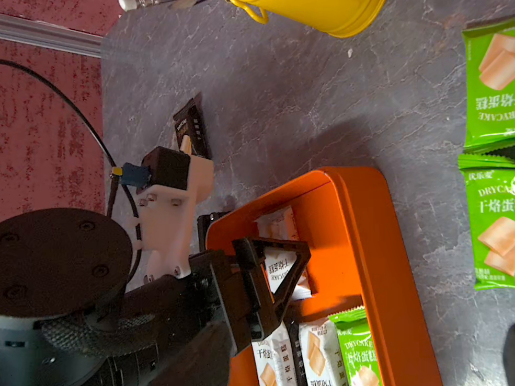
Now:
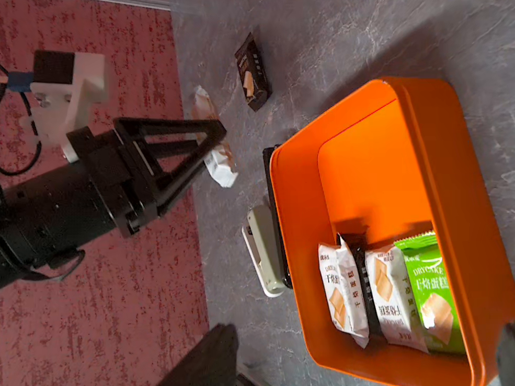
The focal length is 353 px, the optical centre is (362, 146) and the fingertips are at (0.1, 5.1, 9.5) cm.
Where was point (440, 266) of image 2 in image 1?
[370, 339]
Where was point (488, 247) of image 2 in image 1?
[411, 321]
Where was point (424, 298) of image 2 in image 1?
[355, 371]
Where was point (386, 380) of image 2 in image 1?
out of view
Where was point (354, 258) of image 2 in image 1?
[288, 331]
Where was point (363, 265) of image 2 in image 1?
[296, 338]
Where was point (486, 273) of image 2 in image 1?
[409, 346]
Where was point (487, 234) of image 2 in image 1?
[410, 308]
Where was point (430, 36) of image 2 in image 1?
[365, 129]
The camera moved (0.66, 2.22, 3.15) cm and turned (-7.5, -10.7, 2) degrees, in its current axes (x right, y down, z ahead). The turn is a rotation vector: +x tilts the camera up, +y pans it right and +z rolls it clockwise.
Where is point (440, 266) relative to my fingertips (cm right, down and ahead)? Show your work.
Match in image 1: (370, 339)
Lens distortion: small, but non-square pixels can throw off triangulation
Depth by eye ≈ 24.9 cm
Right of the camera ≈ 5.6 cm
Down from the camera ≈ 7.9 cm
Offset = (right, down, depth) - fingertips = (5.6, 7.9, 24.9) - (0.1, 5.1, 9.5) = (5.5, 2.8, 15.4) cm
Would closing now pinch that exact spot? no
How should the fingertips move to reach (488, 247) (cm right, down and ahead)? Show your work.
Match in image 1: (411, 321)
Lens distortion: small, but non-square pixels can throw off triangulation
Depth by eye ≈ 22.0 cm
Right of the camera ≈ 7.9 cm
Down from the camera ≈ 5.9 cm
Offset = (right, down, depth) - fingertips = (7.9, 5.9, 22.0) - (0.1, 5.1, 9.5) = (7.8, 0.8, 12.5) cm
Would closing now pinch that exact spot? no
